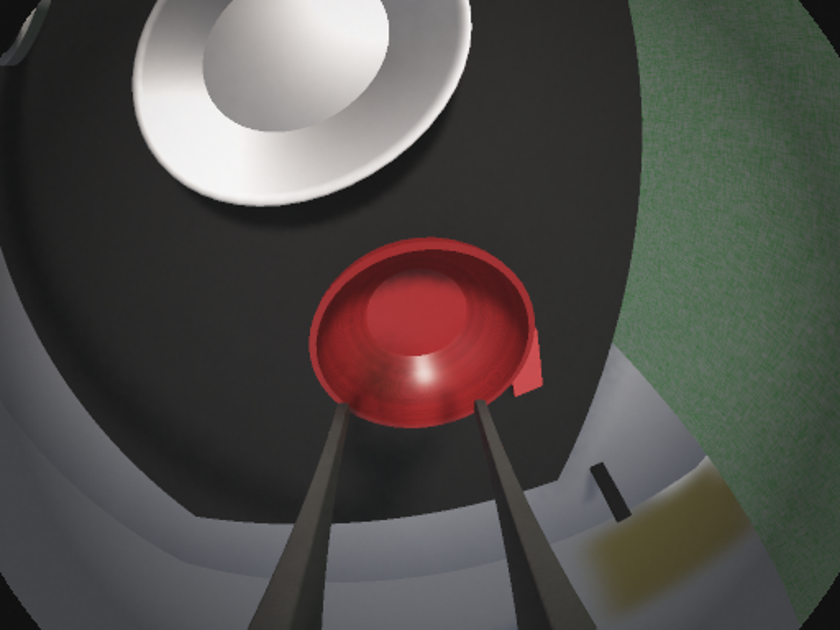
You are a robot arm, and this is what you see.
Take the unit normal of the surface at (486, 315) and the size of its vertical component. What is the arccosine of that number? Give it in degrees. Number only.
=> 43
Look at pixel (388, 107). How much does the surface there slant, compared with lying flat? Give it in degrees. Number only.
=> 29
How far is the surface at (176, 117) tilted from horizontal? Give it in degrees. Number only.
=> 29
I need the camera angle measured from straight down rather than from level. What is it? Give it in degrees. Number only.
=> 32
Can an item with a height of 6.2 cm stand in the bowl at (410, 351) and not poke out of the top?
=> No.
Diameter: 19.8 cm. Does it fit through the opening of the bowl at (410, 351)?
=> No.
